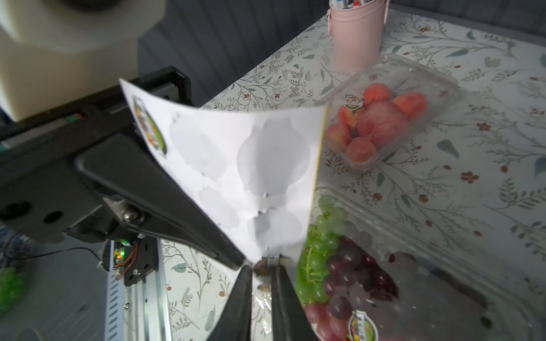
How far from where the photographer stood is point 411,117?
0.269 metres

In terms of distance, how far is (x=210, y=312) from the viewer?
0.284m

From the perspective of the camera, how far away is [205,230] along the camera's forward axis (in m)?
0.087

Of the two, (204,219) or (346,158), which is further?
(346,158)

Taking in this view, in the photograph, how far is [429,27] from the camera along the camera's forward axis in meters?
0.388

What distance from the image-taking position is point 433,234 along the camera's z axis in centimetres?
23.3

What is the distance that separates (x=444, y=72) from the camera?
33.0cm

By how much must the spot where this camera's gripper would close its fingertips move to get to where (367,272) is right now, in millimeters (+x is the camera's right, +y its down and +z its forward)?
(104, 49, 99)

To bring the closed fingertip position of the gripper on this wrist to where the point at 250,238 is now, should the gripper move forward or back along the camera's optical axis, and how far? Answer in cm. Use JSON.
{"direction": "back", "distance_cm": 1.9}

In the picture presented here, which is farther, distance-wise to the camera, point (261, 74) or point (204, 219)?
point (261, 74)

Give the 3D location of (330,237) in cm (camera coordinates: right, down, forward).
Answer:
(8.1, 8.0, 23.4)

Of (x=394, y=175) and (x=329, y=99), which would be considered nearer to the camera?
(x=394, y=175)

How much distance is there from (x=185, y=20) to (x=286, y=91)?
302 millimetres

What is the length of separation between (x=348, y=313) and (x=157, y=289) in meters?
0.319

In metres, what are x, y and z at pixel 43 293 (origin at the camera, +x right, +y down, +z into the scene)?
(-0.491, 0.262, 0.425)

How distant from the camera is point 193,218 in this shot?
8.6 centimetres

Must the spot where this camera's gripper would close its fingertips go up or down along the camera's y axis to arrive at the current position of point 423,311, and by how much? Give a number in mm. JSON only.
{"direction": "down", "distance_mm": 66}

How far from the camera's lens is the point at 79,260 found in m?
0.435

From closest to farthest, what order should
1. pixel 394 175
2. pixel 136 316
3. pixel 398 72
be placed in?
1. pixel 394 175
2. pixel 136 316
3. pixel 398 72

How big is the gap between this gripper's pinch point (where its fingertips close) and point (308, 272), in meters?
0.164

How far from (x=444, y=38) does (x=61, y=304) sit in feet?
2.974

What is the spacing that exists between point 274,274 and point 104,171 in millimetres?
79

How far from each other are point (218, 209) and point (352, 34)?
41.1 centimetres

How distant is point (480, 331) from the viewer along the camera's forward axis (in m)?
0.153

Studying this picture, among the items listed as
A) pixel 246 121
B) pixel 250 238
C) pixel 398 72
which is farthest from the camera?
pixel 398 72

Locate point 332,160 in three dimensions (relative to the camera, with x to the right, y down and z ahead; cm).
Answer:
(11.7, -1.1, 32.7)

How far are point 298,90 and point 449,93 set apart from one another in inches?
10.41
